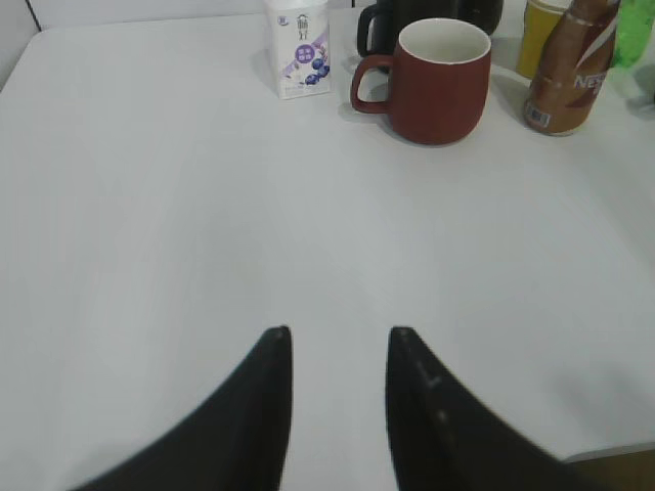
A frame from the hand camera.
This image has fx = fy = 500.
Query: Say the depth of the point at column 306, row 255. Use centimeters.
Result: 37 centimeters.
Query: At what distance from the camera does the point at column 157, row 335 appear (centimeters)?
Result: 33 centimeters.
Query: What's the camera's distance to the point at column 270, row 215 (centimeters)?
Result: 40 centimeters.
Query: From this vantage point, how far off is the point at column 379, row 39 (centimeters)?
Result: 52 centimeters.
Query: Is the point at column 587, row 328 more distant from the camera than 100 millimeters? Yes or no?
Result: Yes.
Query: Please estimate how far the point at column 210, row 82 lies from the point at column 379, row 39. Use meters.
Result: 0.18 meters.
